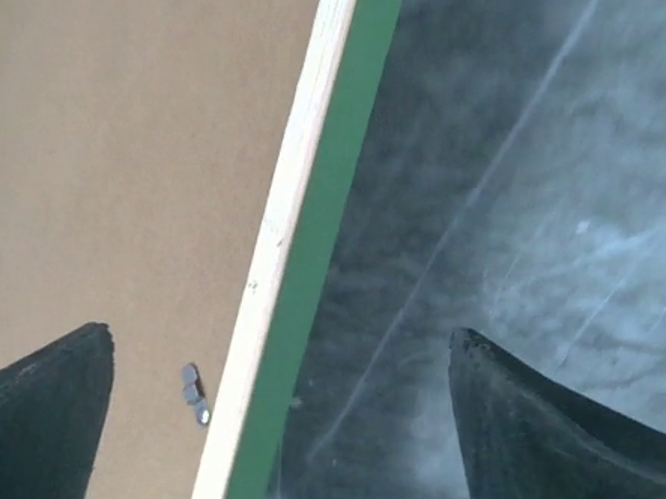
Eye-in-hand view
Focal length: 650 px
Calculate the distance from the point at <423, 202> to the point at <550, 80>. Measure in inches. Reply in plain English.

I'd say 3.1 in.

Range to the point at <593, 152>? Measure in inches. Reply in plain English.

11.5 in.

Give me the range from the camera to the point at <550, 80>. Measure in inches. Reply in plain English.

I'd estimate 11.7 in.

